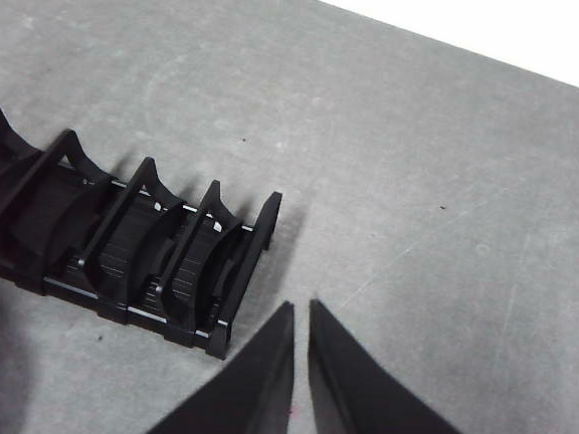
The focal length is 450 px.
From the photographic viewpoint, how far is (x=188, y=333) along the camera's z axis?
352 millimetres

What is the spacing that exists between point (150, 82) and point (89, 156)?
0.387 ft

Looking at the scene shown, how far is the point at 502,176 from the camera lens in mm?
520

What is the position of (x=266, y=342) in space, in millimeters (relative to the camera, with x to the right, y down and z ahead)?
(-5, 26, 97)

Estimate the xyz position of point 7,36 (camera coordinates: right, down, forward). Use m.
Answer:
(-0.316, -0.203, 0.513)

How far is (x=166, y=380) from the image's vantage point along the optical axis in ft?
1.155

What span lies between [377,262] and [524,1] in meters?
0.413

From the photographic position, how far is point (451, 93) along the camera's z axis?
58.4 cm

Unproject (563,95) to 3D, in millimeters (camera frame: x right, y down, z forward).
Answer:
(380, -168, 620)

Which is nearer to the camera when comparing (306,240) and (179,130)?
(306,240)

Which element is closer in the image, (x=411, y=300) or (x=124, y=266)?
(x=124, y=266)

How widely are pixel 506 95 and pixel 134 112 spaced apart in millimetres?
472

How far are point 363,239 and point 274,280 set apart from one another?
10.0 centimetres

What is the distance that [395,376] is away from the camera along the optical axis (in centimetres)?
37.9

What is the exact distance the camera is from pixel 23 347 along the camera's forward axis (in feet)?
1.144

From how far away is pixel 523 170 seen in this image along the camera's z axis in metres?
0.530

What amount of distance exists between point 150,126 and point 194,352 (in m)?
0.244

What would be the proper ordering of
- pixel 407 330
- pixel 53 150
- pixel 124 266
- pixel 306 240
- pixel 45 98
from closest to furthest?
pixel 53 150 < pixel 124 266 < pixel 407 330 < pixel 306 240 < pixel 45 98

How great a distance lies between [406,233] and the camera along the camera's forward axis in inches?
18.00

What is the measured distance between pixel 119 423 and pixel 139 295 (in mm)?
91

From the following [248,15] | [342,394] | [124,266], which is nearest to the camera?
[342,394]

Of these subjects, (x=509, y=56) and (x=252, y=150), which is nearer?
(x=252, y=150)

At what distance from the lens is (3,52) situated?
1.640 ft
